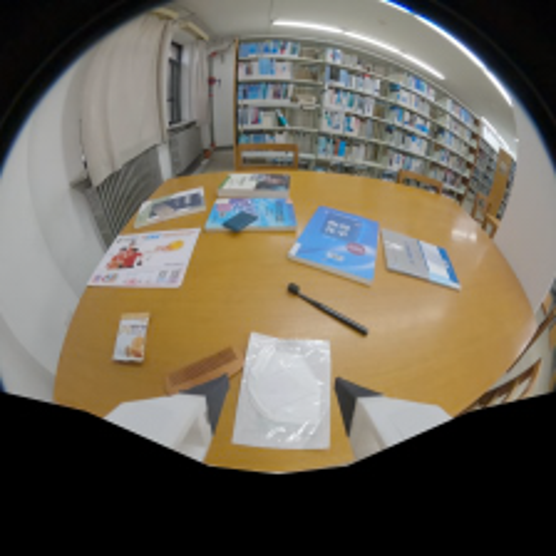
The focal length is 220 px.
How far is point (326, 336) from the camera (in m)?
0.375
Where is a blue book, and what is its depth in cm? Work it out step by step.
Location: (336, 242)
Opposite edges: (304, 231), (375, 254)
Apparent size = sqrt((375 - 304)^2 + (254 - 231)^2) = 75 px
True size ≈ 19.9 cm
Distance = focal length * true size / apparent size = 220 * 19.9 / 75 = 58.4 cm
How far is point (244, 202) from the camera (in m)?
0.682
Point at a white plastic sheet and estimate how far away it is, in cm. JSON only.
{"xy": [286, 373], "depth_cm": 31.9}
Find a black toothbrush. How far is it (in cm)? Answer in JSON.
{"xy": [326, 309], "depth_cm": 40.8}
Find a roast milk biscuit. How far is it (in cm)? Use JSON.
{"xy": [130, 338], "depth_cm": 32.9}
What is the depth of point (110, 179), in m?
1.185
